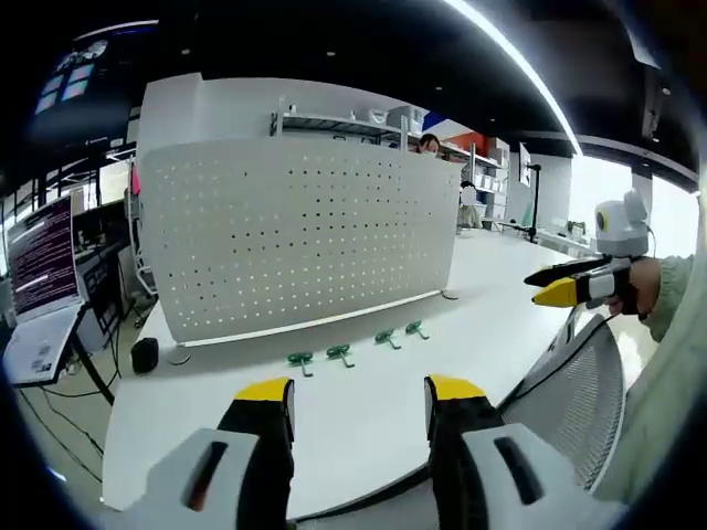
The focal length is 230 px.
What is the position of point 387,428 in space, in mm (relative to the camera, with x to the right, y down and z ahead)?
(39, 206, 250)

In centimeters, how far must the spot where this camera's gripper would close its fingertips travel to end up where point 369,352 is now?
29.6

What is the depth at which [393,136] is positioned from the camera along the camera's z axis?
277.4 centimetres

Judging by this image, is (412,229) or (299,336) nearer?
(299,336)

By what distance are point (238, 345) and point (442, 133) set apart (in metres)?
4.499

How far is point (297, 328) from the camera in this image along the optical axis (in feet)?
1.512

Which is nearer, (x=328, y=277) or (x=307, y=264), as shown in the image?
(x=307, y=264)

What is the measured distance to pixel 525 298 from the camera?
24.13 inches

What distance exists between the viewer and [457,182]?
0.558 m

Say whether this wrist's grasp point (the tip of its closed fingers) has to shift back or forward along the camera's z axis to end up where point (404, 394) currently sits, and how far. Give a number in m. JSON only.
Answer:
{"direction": "forward", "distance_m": 0.184}

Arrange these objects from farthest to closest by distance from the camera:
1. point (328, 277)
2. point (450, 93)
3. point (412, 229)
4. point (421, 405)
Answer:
point (450, 93)
point (412, 229)
point (328, 277)
point (421, 405)

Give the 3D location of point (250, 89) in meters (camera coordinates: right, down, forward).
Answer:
(-1.274, -2.142, 1.954)

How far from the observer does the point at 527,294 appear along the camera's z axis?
642 millimetres

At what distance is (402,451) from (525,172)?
234.3 centimetres

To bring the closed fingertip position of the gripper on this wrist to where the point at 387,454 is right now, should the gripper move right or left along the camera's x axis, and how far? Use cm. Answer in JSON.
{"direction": "right", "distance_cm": 3.8}

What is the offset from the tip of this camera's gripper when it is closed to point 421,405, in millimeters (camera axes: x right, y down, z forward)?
(94, 144, 161)

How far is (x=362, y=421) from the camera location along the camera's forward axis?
0.263 m

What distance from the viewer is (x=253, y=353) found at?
37.4cm

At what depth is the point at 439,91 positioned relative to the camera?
2614 millimetres

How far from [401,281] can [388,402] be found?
1.051 feet

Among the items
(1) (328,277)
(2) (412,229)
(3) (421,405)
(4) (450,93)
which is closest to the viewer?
(3) (421,405)

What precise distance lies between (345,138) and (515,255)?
2567 mm

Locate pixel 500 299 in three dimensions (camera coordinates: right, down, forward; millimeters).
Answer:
(433, 90, 606)

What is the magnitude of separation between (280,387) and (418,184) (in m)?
0.507

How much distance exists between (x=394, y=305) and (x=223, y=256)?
0.406 meters

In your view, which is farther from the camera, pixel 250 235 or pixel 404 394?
pixel 250 235

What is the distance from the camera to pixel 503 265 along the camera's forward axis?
929mm
